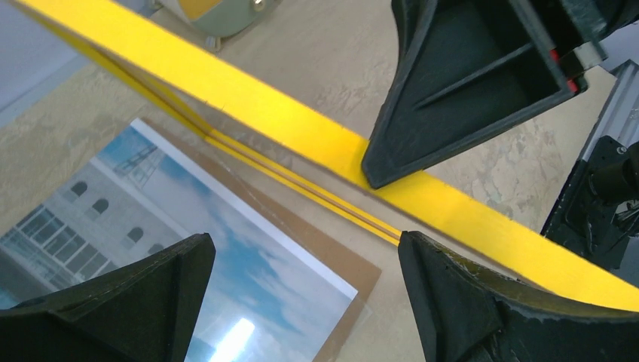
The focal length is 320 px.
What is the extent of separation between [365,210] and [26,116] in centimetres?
48.5

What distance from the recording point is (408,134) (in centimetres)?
13.1

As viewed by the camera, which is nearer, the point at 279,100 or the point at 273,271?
the point at 279,100

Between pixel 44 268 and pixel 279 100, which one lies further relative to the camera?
pixel 44 268

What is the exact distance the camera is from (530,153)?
0.55 m

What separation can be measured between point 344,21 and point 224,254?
1.427 feet

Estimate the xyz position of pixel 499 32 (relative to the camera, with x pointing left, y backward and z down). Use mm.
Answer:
(-71, -129, -61)

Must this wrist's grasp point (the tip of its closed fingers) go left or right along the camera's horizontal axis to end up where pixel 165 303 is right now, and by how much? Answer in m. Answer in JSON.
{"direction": "left", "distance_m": 0.043}

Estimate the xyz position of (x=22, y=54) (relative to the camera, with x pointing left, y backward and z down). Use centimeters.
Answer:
(39.9, -42.6, -17.1)

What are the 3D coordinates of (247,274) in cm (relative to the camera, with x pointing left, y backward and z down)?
(10.1, -42.4, 11.8)

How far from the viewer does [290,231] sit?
0.45 meters

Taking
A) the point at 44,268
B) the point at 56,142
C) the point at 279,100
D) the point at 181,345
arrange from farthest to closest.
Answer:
the point at 56,142 → the point at 44,268 → the point at 279,100 → the point at 181,345

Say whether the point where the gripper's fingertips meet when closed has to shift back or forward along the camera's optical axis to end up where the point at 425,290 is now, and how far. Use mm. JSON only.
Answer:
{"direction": "back", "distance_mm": 27}

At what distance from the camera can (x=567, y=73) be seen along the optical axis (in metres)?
0.12

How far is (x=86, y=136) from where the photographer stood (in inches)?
17.42

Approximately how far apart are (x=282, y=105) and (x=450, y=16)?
0.259 ft

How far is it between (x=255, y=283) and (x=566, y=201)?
0.51 metres

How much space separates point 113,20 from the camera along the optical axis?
0.14 m

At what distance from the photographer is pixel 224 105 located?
13.7 centimetres

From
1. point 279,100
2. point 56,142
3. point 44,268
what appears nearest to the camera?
point 279,100

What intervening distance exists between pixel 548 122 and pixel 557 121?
0.02 metres

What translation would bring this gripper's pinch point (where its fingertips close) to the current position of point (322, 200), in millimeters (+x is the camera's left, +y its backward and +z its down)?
(-6, -320, -2)

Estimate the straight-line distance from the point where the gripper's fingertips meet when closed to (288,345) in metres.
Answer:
0.32

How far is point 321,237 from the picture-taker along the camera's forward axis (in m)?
0.45

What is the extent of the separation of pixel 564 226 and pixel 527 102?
498 millimetres

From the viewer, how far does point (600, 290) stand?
136 millimetres

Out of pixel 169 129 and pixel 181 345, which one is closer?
pixel 181 345
